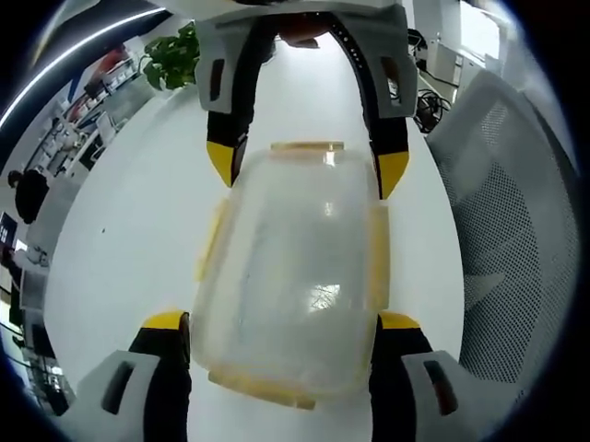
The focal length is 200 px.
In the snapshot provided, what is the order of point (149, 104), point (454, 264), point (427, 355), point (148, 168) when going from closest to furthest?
point (427, 355) → point (454, 264) → point (148, 168) → point (149, 104)

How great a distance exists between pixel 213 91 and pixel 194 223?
0.578 ft

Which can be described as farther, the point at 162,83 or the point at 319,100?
the point at 162,83

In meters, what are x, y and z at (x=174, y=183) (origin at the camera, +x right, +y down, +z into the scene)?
(-0.189, -0.065, 0.276)

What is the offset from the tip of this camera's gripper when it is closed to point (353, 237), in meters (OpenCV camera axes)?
(0.056, -0.039, 0.034)

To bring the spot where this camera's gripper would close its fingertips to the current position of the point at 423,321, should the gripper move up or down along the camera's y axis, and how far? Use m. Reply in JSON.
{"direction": "down", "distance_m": 0.039}

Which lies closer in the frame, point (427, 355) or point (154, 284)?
point (427, 355)

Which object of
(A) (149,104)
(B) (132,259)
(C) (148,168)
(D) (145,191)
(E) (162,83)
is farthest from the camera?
(A) (149,104)

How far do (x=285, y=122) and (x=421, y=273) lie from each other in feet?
0.950

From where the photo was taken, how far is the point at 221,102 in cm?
9.4

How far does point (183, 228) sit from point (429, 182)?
1.042ft

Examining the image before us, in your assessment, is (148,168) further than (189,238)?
Yes

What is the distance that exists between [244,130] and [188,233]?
0.533 feet

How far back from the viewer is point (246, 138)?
125 mm

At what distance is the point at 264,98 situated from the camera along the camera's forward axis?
36.1 centimetres

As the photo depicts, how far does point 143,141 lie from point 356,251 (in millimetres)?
624

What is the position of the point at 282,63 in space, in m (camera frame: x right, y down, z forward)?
(-0.025, -0.530, 0.491)

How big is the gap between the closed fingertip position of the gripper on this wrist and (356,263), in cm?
6.3

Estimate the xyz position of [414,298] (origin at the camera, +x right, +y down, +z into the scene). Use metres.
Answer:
(0.114, 0.069, 0.143)

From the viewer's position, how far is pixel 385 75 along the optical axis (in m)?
0.066

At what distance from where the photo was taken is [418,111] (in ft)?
1.395

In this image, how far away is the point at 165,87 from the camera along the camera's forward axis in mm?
474

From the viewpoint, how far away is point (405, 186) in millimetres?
198

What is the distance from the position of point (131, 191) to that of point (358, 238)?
1.405ft

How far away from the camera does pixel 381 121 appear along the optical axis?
3.39 inches

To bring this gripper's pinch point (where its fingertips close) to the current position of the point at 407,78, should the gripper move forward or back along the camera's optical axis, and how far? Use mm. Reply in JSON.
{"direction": "back", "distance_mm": 61}

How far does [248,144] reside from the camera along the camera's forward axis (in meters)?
0.283
